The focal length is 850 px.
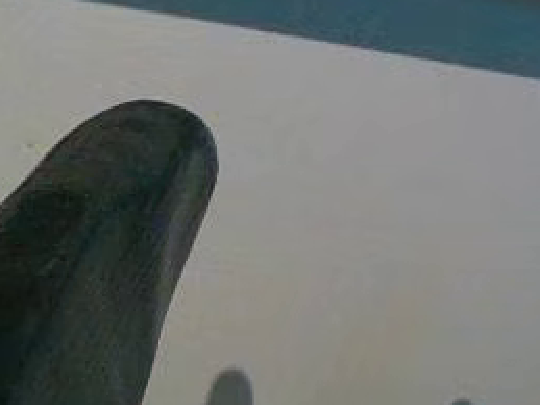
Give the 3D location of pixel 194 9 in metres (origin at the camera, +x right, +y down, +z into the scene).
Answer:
(-0.016, -0.041, 0.184)

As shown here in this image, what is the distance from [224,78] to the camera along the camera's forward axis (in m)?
0.197

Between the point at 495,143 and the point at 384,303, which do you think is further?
the point at 384,303

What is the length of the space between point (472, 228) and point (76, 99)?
0.341 ft

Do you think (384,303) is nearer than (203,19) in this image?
No

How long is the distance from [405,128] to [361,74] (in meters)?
0.019

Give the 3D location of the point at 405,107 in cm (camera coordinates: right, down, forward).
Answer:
(3.1, -2.2, 19.4)

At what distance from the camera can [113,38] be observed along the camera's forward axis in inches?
7.66

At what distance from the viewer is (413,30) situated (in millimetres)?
177

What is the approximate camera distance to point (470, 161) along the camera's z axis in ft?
0.667

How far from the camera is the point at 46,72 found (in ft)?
0.674

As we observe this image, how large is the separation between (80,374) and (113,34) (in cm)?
13.2

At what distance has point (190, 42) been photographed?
0.628ft

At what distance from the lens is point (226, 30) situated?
18.7cm

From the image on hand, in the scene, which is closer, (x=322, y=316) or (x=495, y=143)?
(x=495, y=143)

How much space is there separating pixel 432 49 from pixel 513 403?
0.478 ft

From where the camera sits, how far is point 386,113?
0.197 metres

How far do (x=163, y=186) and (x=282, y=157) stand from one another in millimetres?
127

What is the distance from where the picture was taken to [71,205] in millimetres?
78

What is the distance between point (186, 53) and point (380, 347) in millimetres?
119

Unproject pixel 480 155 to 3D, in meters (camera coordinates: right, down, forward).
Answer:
(0.051, -0.011, 0.201)
